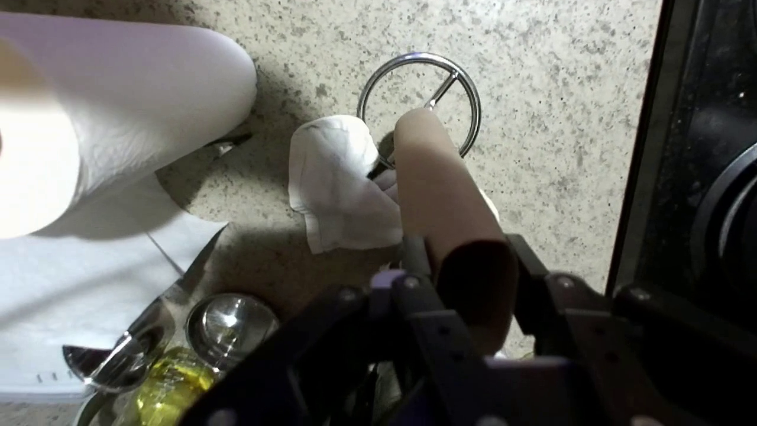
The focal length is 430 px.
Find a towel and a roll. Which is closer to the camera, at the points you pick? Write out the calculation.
Towel: at (345, 203), depth: about 47.3 cm
Roll: at (125, 92), depth: about 25.7 cm
Compare the depths: 25.7 < 47.3
Closer to the camera: roll
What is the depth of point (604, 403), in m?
0.074
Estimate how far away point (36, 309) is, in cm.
29.5
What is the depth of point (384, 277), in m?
0.138
